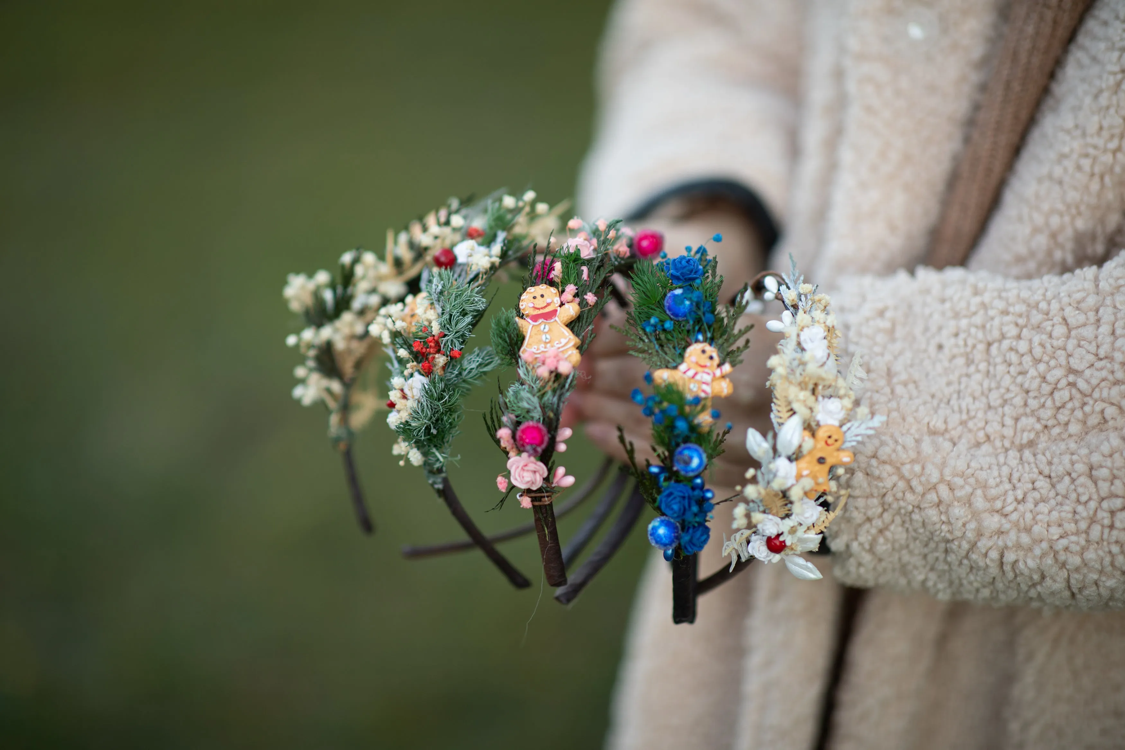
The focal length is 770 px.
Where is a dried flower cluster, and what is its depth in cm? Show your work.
Pixel: (801, 436)
Endpoints: (785, 564), (814, 288)
Apparent size = sqrt((814 - 785)^2 + (564 - 288)^2) = 278 px
True size ≈ 10.0 cm
Distance from the camera = focal length * true size / apparent size = 770 * 10.0 / 278 = 27.7 cm
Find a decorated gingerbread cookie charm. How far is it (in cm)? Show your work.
Pixel: (547, 325)
Endpoints: (535, 287), (571, 365)
Apparent size = sqrt((571 - 535)^2 + (365 - 287)^2) = 86 px
True size ≈ 3.2 cm
Distance from the camera = focal length * true size / apparent size = 770 * 3.2 / 86 = 28.7 cm
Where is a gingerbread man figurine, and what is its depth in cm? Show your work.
Pixel: (700, 377)
Endpoints: (683, 361), (721, 397)
Apparent size = sqrt((721 - 683)^2 + (397 - 361)^2) = 52 px
True size ≈ 1.8 cm
Distance from the camera = focal length * true size / apparent size = 770 * 1.8 / 52 = 26.7 cm
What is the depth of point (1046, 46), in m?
0.362
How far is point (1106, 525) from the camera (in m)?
0.294
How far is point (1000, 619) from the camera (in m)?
0.393
